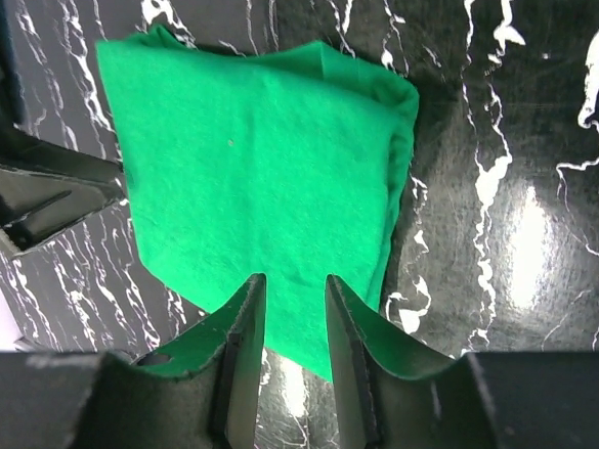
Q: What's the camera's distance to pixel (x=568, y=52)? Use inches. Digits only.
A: 7
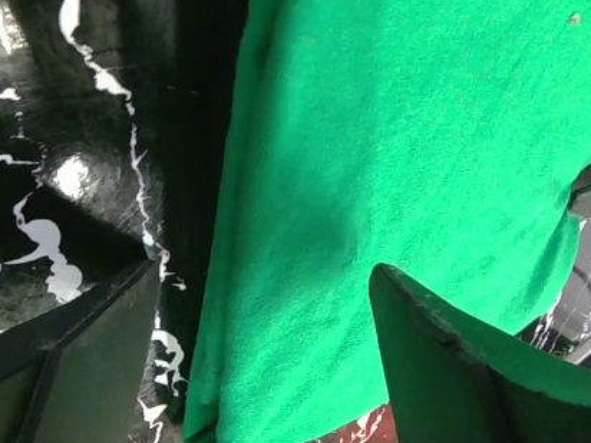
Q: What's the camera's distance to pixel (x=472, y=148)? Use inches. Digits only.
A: 7
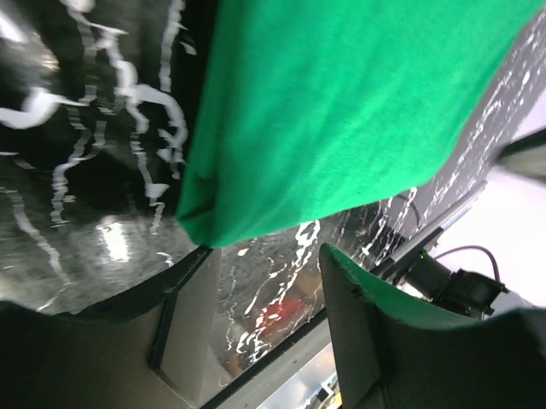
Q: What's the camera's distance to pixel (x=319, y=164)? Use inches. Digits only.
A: 5
